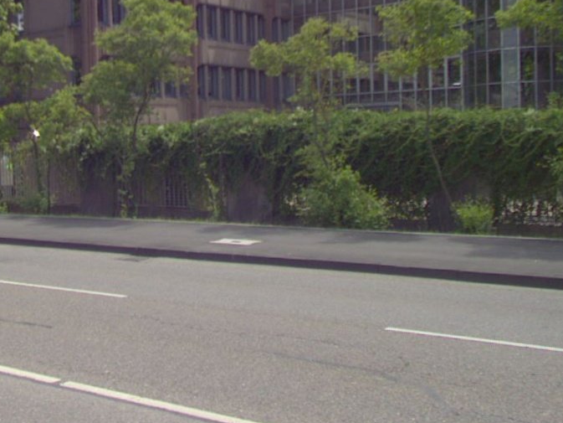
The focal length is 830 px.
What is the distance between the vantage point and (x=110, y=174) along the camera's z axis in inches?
825

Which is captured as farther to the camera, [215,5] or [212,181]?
[215,5]

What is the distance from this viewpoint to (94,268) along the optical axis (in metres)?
11.9

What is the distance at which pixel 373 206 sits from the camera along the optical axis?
15.7m

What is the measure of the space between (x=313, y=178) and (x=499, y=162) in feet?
12.5

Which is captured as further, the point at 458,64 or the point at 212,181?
the point at 212,181

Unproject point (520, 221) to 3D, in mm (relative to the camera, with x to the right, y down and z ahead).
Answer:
(4356, 146, 17120)

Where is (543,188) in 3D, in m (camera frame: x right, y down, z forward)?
(4.51, -0.42, 16.21)

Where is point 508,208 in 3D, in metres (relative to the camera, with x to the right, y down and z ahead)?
(4.14, -0.08, 17.11)

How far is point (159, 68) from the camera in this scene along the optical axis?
17470mm

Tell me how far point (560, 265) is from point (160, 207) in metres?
11.6

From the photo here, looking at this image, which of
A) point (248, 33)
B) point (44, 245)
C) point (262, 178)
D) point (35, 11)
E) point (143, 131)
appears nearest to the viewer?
point (44, 245)

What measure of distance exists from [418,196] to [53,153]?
833 centimetres

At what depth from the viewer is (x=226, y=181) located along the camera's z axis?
19.5 meters

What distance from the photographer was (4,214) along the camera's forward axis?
19.9 m

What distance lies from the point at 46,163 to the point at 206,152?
6.82 metres

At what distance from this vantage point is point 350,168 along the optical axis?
15.8m

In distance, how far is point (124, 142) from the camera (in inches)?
736

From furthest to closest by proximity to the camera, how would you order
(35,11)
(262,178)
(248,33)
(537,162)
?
(248,33)
(35,11)
(262,178)
(537,162)

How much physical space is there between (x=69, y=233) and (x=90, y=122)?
4.34 metres

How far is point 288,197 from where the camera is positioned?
19048mm

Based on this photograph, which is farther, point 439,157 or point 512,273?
point 439,157

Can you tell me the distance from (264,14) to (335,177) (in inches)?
1278
